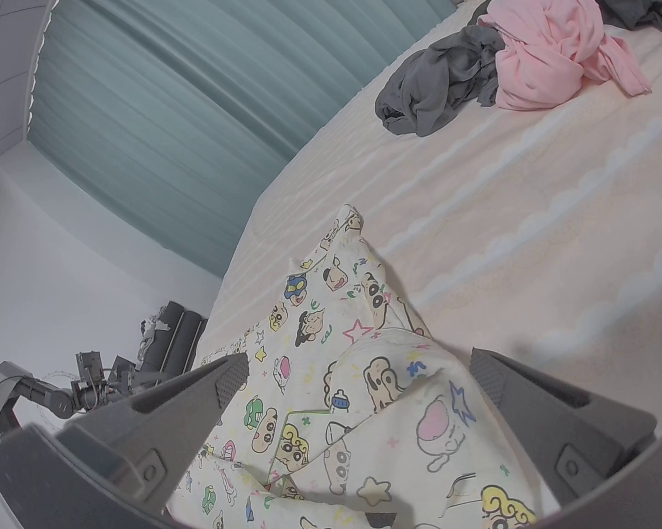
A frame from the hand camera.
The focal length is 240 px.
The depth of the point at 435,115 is 0.260 m.
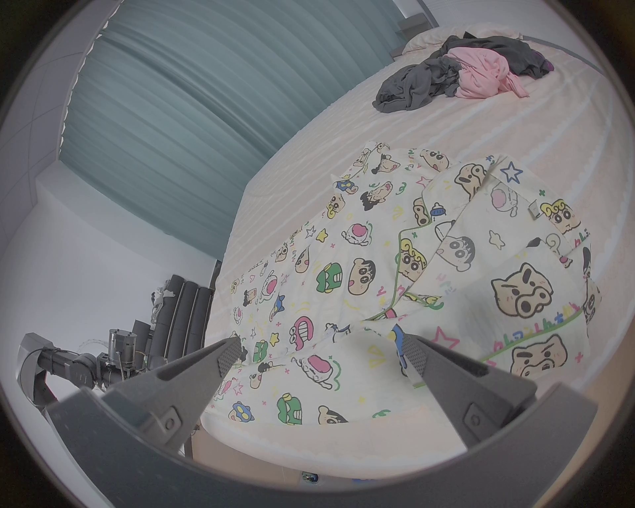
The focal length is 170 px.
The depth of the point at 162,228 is 1.658 m.
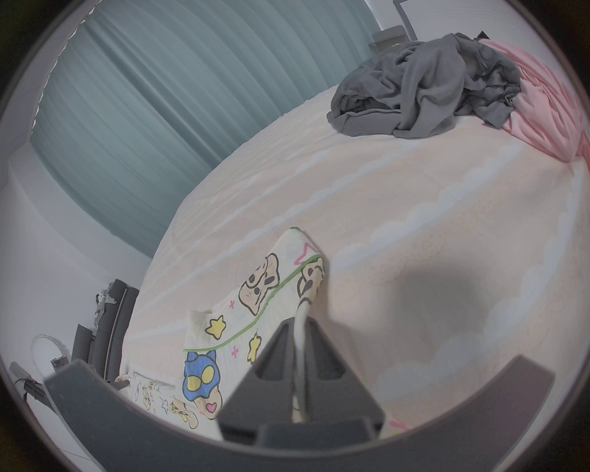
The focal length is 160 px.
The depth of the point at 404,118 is 0.117 m.
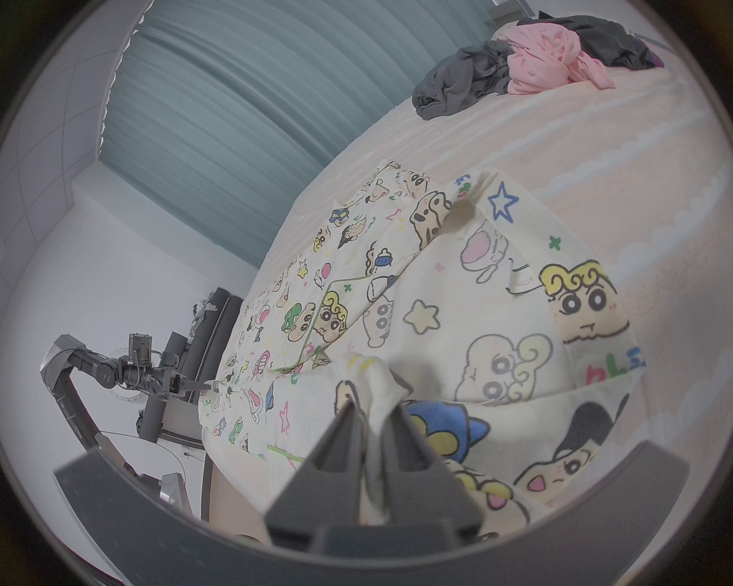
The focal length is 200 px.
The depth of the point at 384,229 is 0.207 m.
